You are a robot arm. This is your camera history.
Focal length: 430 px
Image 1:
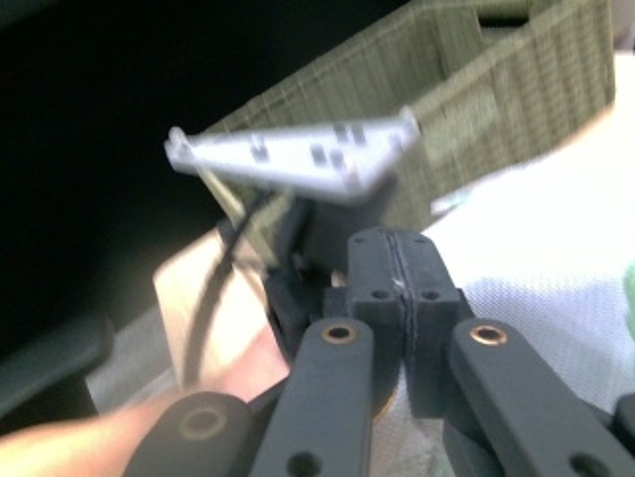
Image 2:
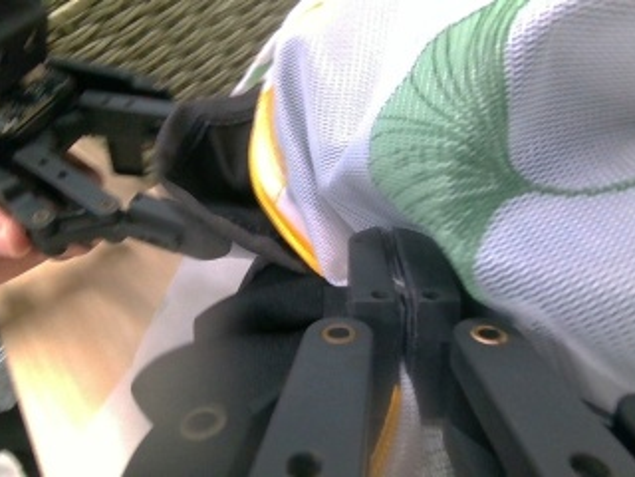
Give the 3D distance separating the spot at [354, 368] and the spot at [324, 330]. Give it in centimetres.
1.1 centimetres
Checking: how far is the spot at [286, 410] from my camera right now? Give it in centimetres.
5.5 centimetres
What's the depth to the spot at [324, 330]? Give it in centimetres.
7.1 centimetres
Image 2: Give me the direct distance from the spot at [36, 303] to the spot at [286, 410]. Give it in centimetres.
29.1 centimetres
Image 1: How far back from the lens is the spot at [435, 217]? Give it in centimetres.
36.4 centimetres
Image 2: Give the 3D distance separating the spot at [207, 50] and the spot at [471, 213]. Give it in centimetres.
28.9 centimetres
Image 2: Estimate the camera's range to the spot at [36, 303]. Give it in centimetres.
28.7 centimetres
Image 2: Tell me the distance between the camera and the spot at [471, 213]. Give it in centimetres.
7.7 centimetres
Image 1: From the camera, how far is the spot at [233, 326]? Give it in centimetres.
41.6 centimetres
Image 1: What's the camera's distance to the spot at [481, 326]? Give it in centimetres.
7.0 centimetres
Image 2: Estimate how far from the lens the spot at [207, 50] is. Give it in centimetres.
31.2 centimetres
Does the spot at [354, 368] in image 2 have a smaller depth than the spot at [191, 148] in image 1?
Yes
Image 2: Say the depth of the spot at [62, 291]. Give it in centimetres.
28.4 centimetres
